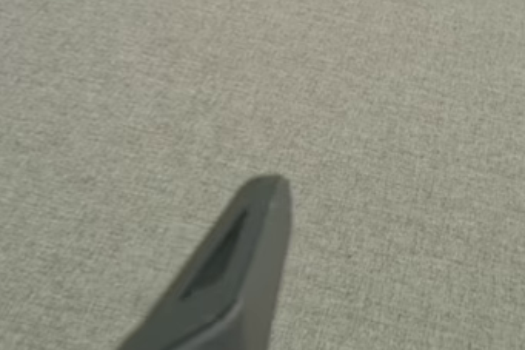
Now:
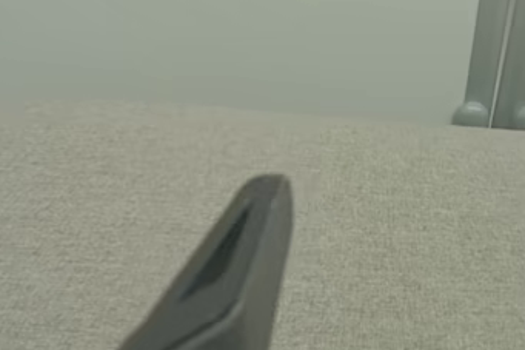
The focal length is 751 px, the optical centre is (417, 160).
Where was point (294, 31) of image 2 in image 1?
out of view
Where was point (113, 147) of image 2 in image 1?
out of view
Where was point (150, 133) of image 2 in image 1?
out of view
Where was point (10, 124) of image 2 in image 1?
out of view
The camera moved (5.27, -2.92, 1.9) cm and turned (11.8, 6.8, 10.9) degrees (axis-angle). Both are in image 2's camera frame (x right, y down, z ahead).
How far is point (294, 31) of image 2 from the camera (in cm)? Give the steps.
In image 1: out of view, so can't triangulate
Estimated depth ≈ 77.5 cm
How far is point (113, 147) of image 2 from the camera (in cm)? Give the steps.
In image 1: out of view, so can't triangulate
Estimated depth ≈ 41.4 cm
